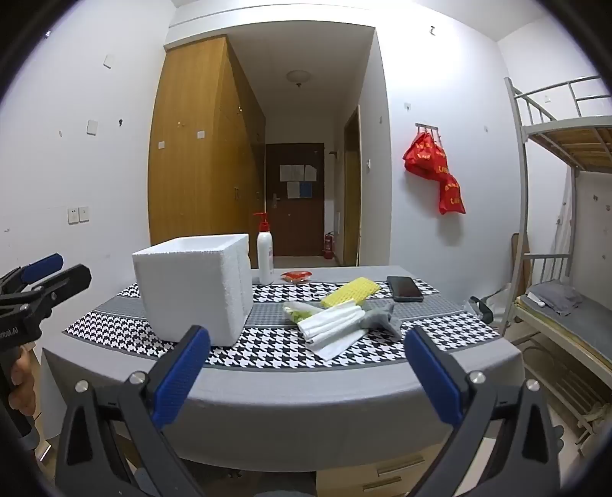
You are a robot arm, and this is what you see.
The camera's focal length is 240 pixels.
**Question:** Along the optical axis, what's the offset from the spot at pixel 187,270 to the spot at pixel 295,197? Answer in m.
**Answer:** 3.7 m

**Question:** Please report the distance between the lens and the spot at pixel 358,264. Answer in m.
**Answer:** 2.4 m

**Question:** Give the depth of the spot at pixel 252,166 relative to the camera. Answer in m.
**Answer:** 2.9 m

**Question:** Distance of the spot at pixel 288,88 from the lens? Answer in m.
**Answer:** 2.5 m

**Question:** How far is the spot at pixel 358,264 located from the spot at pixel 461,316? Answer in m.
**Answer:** 2.0 m

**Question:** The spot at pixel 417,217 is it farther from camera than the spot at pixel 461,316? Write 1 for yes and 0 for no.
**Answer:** 1

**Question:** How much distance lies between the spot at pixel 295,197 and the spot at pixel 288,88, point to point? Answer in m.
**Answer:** 1.9 m

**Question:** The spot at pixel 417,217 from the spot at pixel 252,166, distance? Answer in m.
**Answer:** 2.2 m

